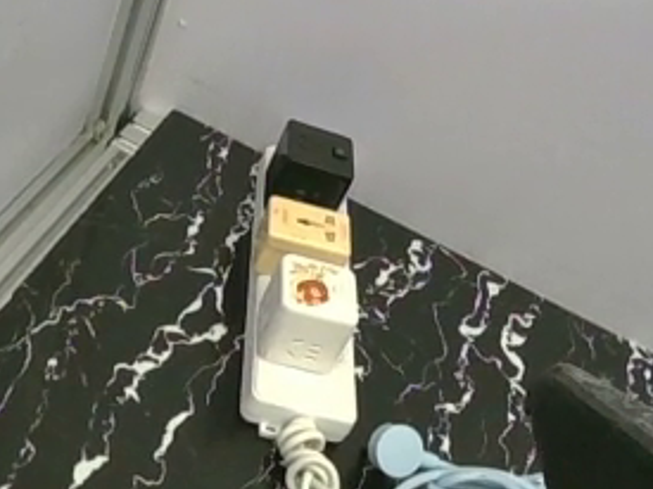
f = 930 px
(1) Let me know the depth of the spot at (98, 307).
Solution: 67.0 centimetres
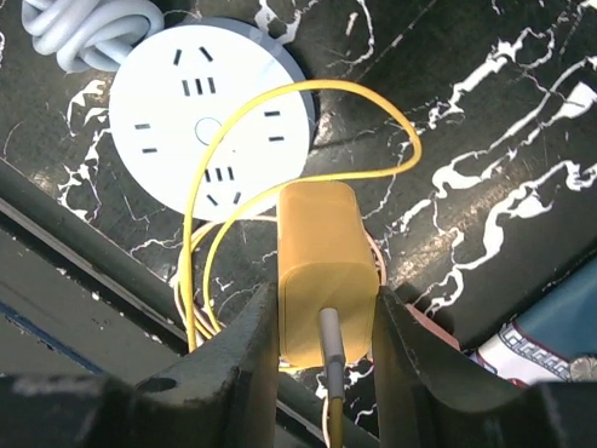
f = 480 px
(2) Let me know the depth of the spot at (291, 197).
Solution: 14.8 centimetres
